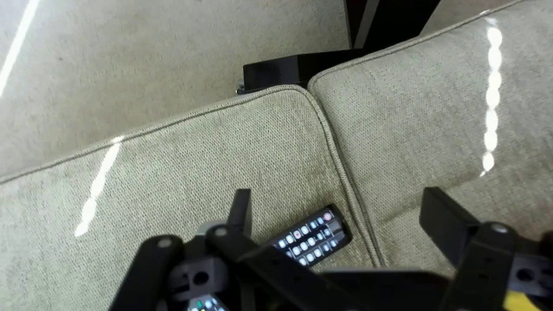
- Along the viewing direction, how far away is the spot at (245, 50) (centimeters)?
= 90.2
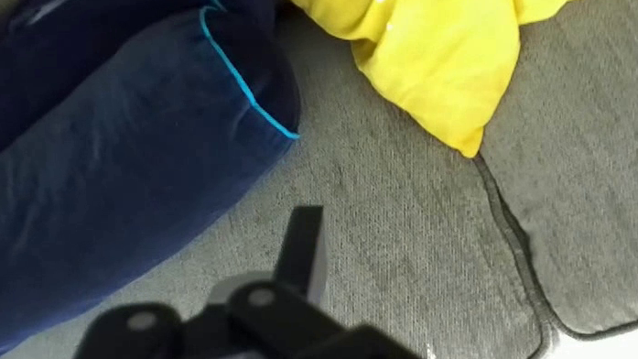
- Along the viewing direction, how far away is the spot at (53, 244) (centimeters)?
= 61.1
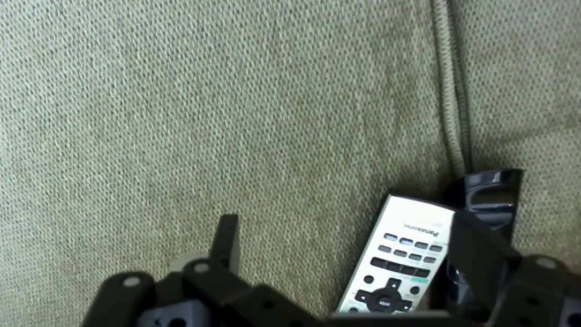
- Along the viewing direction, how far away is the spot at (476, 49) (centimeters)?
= 23.7
